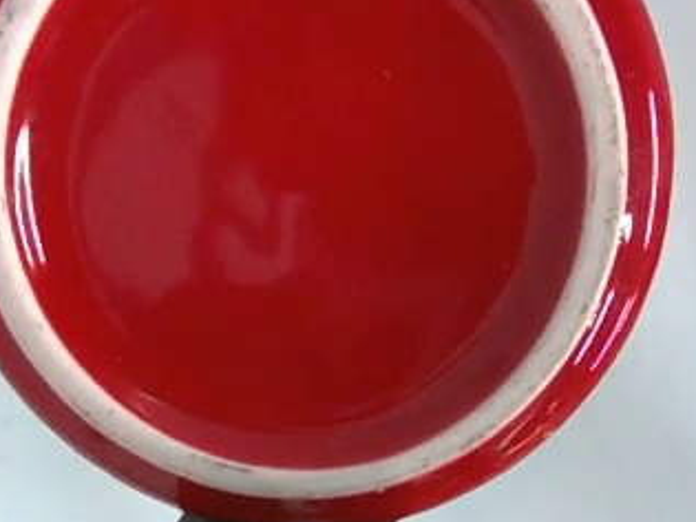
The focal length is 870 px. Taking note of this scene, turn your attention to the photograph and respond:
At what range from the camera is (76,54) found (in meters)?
0.10

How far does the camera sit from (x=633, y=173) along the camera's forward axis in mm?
96

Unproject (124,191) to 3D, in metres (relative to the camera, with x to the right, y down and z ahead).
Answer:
(-0.026, -0.008, 0.102)

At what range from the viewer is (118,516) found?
0.34m

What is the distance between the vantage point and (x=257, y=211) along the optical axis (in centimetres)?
10.3

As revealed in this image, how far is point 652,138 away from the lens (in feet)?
0.32

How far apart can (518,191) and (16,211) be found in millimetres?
57

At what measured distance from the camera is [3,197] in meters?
0.09

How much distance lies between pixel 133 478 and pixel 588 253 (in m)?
0.06

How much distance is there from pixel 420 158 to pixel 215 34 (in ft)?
0.09

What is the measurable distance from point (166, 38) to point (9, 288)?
1.31 inches

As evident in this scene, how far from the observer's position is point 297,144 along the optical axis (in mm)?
103

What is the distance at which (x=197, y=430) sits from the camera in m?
0.10

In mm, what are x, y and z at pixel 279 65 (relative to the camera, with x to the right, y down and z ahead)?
(-8, -22, 102)

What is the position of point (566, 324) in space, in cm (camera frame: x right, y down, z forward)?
(2.4, 0.7, 9.6)

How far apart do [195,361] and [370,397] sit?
21 mm

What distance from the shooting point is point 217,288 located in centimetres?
10.3

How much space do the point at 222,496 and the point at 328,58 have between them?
0.05 m
